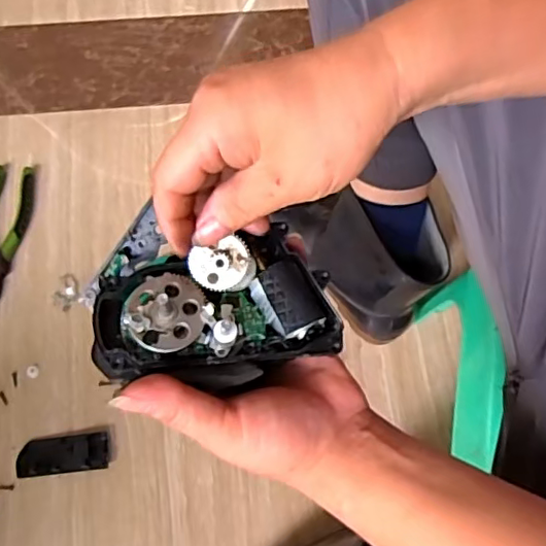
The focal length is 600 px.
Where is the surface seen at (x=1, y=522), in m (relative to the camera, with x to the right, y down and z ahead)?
(-0.285, 0.263, 0.603)

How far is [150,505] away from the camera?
61.8 cm

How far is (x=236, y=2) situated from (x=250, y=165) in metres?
0.712

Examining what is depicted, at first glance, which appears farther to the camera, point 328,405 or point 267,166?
point 328,405

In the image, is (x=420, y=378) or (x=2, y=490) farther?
(x=420, y=378)

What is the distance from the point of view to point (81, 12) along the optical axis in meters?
0.869

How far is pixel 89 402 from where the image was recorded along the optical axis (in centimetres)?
65.1

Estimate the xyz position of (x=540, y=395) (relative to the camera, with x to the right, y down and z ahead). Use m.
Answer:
(0.154, 0.071, 0.348)

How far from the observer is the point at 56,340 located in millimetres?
677

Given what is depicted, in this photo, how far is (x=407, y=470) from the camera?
0.291m

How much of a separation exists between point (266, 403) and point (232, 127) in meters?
0.132

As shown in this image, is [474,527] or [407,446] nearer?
[474,527]

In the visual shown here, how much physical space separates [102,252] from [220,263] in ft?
1.525

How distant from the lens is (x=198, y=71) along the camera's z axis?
84.9cm

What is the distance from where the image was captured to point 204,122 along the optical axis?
26.7cm

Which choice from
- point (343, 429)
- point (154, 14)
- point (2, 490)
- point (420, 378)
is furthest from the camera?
point (154, 14)

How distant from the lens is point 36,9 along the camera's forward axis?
0.862 metres

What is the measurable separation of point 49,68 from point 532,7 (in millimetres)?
706

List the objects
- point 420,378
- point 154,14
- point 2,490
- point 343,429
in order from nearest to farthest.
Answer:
point 343,429
point 2,490
point 420,378
point 154,14

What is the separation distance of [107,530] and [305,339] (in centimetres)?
41.7

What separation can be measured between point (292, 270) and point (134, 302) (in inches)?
3.34

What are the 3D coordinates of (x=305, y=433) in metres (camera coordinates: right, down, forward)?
(0.016, 0.079, 0.288)

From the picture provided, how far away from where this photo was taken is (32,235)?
724 millimetres
